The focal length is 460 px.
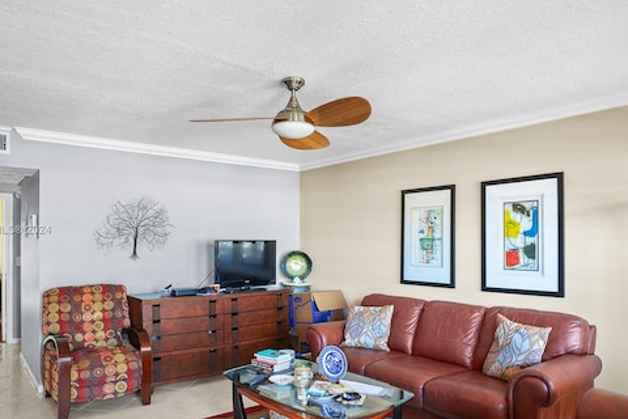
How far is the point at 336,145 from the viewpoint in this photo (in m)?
5.05

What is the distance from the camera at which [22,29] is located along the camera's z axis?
2.31m

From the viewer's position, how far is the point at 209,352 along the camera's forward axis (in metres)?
4.69

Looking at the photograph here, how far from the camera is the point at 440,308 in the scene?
406 cm

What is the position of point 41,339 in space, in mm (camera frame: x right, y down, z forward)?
(-2557, 1221, 4235)

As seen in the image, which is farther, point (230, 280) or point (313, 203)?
point (313, 203)

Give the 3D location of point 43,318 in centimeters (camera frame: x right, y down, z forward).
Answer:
(-241, 98, 404)

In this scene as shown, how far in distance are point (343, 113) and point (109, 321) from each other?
3.07 meters

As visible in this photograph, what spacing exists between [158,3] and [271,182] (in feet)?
13.2

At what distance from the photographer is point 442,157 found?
15.1 feet

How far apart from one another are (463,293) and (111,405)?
331 centimetres

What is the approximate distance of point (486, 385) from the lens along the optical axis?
3081 millimetres

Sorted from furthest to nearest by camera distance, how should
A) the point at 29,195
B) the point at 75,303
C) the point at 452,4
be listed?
the point at 29,195 → the point at 75,303 → the point at 452,4

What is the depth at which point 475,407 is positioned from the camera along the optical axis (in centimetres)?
294

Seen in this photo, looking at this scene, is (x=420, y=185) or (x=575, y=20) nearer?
(x=575, y=20)

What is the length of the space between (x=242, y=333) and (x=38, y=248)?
2174 mm

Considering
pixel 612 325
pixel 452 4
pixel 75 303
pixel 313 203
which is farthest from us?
pixel 313 203

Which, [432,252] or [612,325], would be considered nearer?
[612,325]

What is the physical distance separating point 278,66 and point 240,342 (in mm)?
3180

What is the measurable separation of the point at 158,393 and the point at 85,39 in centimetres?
318

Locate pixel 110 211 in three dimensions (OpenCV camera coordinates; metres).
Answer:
(-2.10, 0.02, 4.74)

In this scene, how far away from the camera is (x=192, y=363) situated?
4564 millimetres

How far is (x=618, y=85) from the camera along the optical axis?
3.25 m
